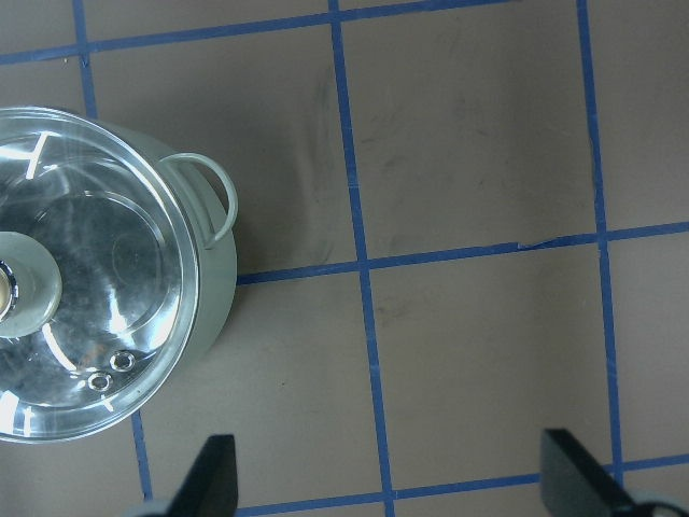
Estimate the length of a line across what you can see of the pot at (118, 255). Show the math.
Real size ~ 21.8 cm
Edge pixels: (118, 127), (118, 420)
Size in pixels = 420 - 127 = 293 px
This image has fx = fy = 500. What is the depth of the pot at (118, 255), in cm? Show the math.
Depth = focal length * real size / size in pixels = 500 * 21.8 / 293 = 37.2 cm
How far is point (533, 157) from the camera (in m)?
0.48
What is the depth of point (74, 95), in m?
0.48
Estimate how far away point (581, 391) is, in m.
0.50
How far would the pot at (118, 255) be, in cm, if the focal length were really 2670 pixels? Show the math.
Depth = focal length * real size / size in pixels = 2670 * 21.8 / 293 = 198.7 cm
